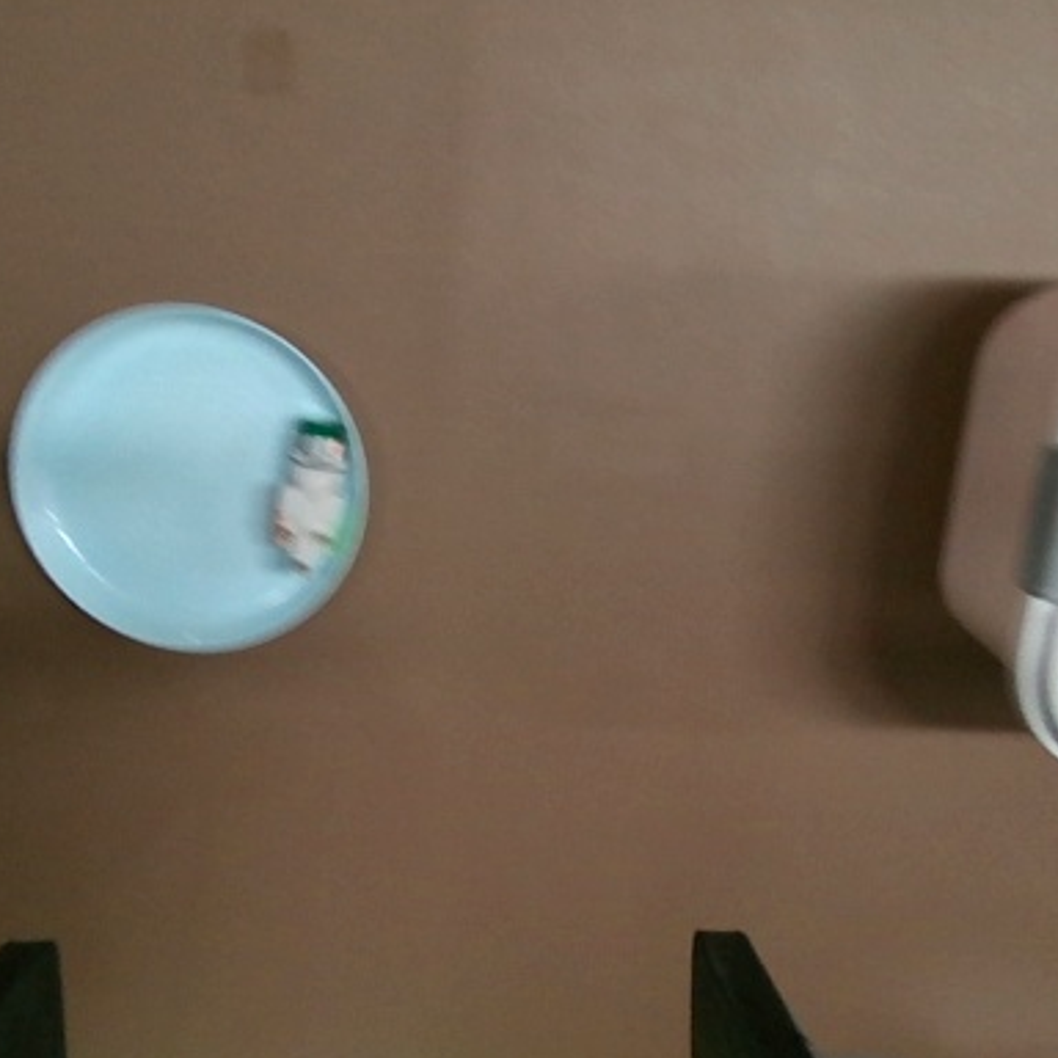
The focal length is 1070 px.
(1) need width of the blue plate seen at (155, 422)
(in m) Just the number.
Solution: 0.191
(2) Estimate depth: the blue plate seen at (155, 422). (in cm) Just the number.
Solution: 57.2
